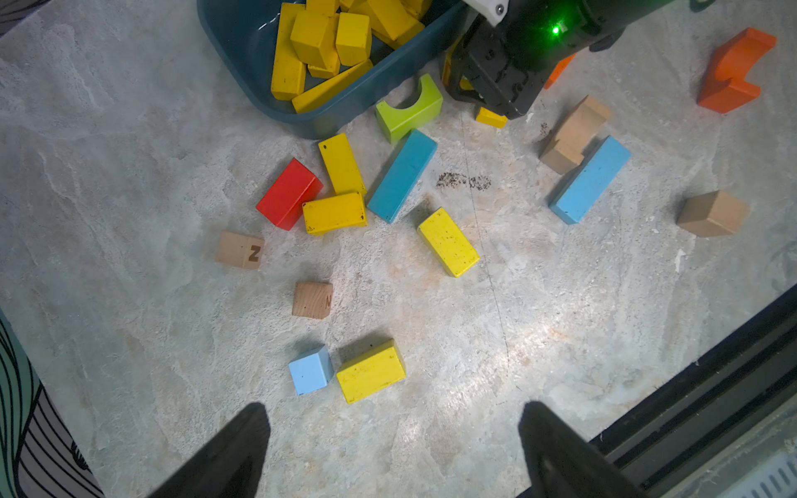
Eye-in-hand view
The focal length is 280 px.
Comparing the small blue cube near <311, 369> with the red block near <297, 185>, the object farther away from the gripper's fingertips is the red block.
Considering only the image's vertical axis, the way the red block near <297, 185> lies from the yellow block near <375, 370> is up.
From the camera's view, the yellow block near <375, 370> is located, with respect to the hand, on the left.
